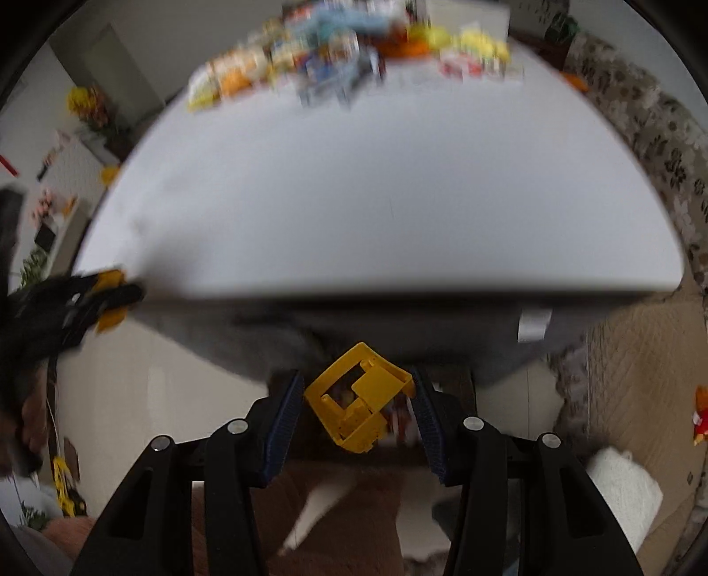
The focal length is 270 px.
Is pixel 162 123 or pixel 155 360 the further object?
pixel 155 360

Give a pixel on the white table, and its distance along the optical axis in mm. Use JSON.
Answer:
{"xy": [398, 186], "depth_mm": 178}

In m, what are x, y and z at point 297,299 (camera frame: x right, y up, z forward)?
(-0.037, 0.005, 0.164)

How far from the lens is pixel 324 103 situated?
235 mm

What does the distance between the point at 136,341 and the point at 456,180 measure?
5.046 feet

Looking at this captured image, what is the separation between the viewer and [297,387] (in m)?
0.106

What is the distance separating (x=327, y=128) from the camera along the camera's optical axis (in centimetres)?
21.5

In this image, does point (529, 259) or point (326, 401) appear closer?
point (326, 401)

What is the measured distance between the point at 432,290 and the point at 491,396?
77.7cm

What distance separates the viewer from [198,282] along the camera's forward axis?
17.9 cm

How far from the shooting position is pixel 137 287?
149 millimetres

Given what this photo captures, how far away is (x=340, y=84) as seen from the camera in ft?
0.817

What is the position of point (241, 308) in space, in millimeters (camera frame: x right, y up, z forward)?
(-83, 0, 184)

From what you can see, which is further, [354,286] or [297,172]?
[297,172]

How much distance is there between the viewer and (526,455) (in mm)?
62

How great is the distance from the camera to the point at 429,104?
21.2cm

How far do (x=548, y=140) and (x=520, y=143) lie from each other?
0.148 feet

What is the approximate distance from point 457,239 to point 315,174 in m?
0.119
